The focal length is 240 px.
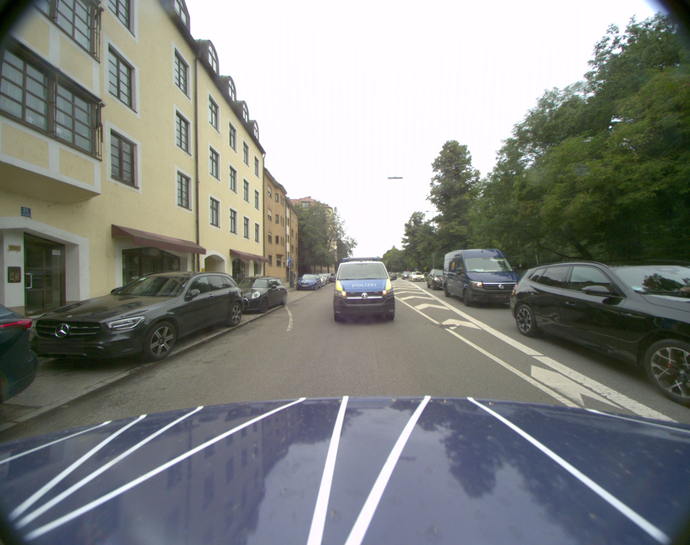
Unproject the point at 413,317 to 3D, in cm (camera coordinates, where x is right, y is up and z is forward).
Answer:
(239, -150, 865)

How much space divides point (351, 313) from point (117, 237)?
9.29 m

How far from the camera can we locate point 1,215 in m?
6.12

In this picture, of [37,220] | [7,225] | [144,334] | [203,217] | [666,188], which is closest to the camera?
[144,334]

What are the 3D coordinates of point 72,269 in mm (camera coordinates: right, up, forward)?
(-8880, 191, 7861)

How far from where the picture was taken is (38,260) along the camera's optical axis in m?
7.93

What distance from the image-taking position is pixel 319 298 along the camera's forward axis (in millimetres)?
16089

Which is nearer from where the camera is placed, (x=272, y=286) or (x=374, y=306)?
(x=374, y=306)

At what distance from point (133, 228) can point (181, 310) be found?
305 inches

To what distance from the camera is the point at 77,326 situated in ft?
12.3

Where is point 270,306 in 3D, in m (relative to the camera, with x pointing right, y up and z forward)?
(-3.21, -1.35, 10.29)

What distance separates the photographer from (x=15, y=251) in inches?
260

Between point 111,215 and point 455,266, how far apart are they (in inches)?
579

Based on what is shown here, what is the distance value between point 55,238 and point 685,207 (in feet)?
74.4

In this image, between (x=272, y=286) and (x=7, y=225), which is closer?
(x=7, y=225)

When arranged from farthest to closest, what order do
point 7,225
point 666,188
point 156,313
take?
point 666,188, point 7,225, point 156,313

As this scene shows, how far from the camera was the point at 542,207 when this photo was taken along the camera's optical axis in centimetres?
1263

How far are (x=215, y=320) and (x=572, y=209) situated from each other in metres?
14.4

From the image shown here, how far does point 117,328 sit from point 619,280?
26.1 feet

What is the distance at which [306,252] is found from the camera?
55457mm

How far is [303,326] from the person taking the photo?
756 centimetres

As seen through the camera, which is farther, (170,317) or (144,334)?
(170,317)

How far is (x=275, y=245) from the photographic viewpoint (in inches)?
1220
